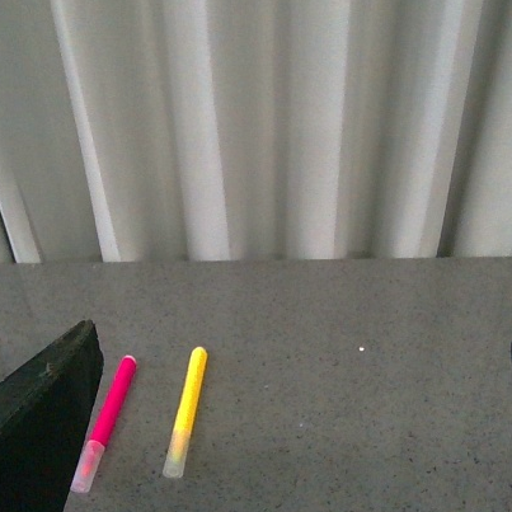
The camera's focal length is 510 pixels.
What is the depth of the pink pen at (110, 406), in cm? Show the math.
Physical span ≈ 12.9 cm
Opposite edges: (77, 492), (130, 356)
Span in pixels = sqrt((130 - 77)^2 + (492 - 356)^2) = 146 px
Distance = focal length * physical span / span in pixels = 510 * 12.9 / 146 = 45.1 cm
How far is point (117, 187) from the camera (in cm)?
62.0
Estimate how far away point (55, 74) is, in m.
0.589
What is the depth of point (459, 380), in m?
0.467
